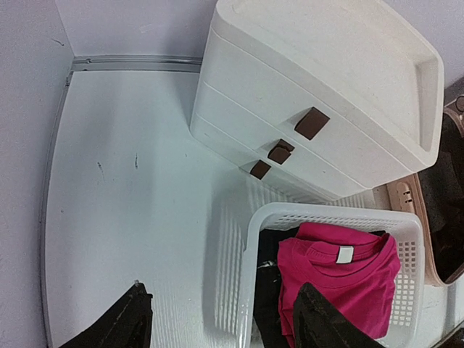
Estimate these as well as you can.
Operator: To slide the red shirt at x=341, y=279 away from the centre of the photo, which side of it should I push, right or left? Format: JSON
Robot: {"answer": "left"}
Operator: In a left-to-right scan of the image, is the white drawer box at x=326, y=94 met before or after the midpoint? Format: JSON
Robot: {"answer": "after"}
